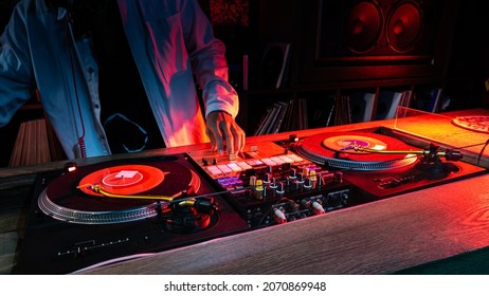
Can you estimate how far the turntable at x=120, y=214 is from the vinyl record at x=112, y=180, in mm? 133 mm
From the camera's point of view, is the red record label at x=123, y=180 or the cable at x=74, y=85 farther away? The cable
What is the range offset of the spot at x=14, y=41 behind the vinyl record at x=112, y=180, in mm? 508 mm
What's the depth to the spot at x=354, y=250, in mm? 746 mm
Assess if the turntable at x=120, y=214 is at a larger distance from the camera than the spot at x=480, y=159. No
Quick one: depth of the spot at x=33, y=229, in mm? 757 mm
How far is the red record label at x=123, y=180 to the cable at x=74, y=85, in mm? 713 mm
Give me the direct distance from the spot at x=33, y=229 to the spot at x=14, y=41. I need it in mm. 881 mm
